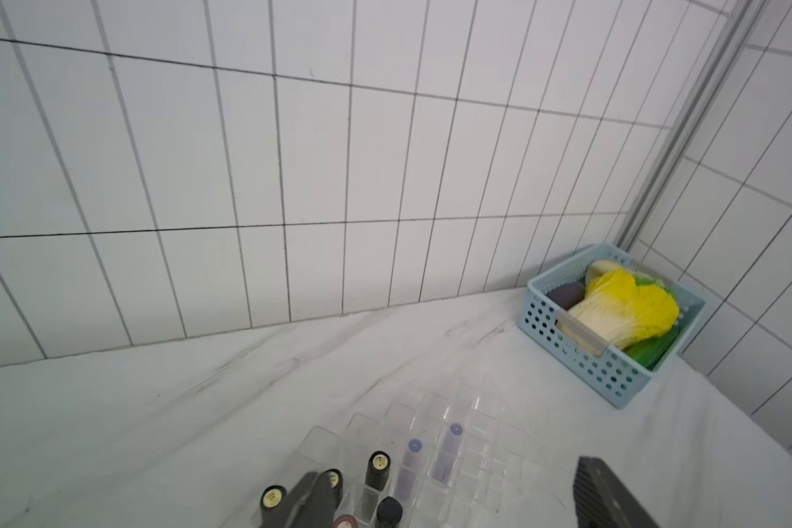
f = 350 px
Operator: Left or right of the gripper: the organizer at x=454, y=484?
Robot: For the organizer at x=454, y=484, it's right.
Operator: What vertical correction in the tool frame aligns the tool tip with the organizer at x=454, y=484, in inches?
Robot: Should be 9.9 inches down.
Operator: Along the approach axis only, how far from the fingertips to the organizer at x=454, y=484, in inches?
Robot: Estimated 7.0 inches.
